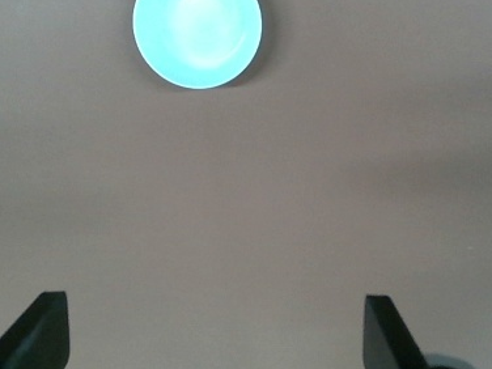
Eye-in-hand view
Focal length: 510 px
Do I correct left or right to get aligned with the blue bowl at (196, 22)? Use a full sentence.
With respect to the fingers, the blue bowl is located on the left.
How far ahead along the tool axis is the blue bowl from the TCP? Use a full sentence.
The forward offset of the blue bowl from the gripper's fingertips along the gripper's pointing direction is 36.0 centimeters.
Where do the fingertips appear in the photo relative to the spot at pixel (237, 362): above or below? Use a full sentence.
The fingertips appear above the spot at pixel (237, 362) in the photo.
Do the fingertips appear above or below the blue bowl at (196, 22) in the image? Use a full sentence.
In the image, the fingertips are below the blue bowl at (196, 22).
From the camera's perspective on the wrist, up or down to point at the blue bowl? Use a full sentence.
For pointing at the blue bowl, the required shift in the wrist image is up.
